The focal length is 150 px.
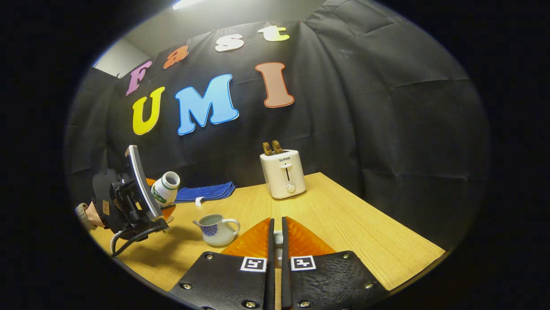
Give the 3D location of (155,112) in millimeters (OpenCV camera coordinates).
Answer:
(-689, -285, 582)

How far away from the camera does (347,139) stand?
597 millimetres

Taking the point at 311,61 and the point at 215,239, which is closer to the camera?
the point at 215,239

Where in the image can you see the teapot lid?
(277, 241)

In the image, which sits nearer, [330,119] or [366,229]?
[366,229]

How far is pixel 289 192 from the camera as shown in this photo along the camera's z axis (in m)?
0.435

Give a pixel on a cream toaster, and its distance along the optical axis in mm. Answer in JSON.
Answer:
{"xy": [283, 172], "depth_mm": 433}

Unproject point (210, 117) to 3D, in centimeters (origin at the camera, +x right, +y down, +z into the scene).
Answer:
(-31.9, -21.2, 63.5)

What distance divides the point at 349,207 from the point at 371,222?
0.297 feet

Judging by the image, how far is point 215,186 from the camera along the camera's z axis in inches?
25.05

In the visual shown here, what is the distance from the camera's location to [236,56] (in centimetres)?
63.4

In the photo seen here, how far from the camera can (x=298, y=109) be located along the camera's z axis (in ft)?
2.222

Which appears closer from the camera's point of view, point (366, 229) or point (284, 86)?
point (366, 229)

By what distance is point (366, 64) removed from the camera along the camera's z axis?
43.7 cm

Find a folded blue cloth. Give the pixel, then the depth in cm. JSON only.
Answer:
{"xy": [205, 191], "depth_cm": 56.9}

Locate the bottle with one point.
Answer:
[166,187]

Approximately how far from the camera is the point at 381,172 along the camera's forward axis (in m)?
0.494

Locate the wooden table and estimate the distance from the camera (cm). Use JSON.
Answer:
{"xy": [353, 230], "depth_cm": 20.6}

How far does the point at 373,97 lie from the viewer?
1.559ft

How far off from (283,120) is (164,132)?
25.59 inches

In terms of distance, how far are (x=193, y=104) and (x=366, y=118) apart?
0.837 meters

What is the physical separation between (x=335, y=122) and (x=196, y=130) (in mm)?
684
